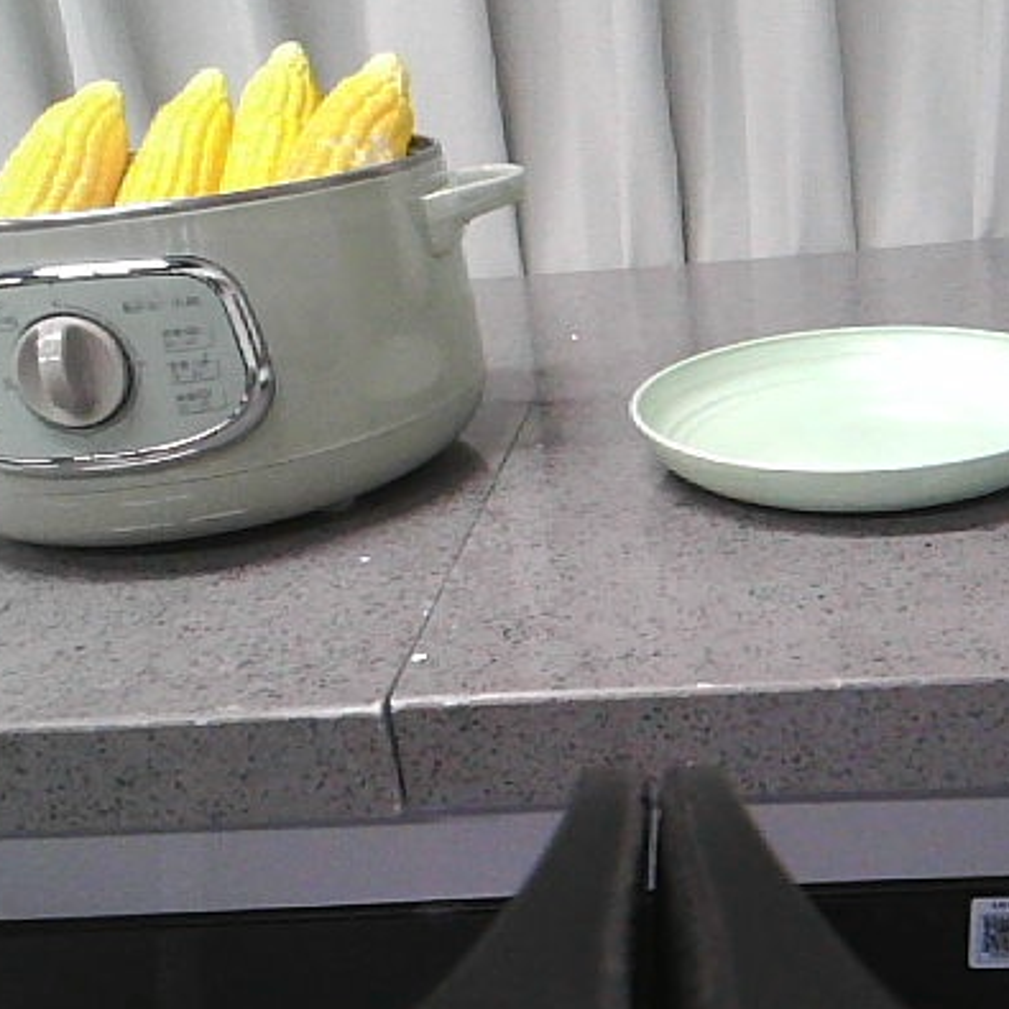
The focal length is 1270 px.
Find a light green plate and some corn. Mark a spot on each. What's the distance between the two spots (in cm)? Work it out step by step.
Light green plate: pixel (867, 415), depth: about 56.8 cm
Corn: pixel (200, 139), depth: about 60.0 cm
Offset across the image: about 33.6 cm
Depth offset = 60.0 - 56.8 = 3.2 cm
Total distance = sqrt(offset across the image^2 + depth offset^2) = sqrt(33.6^2 + 3.2^2) = 33.8 cm
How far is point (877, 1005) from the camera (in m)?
0.08
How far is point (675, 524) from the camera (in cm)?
49.1
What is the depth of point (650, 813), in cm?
10.7
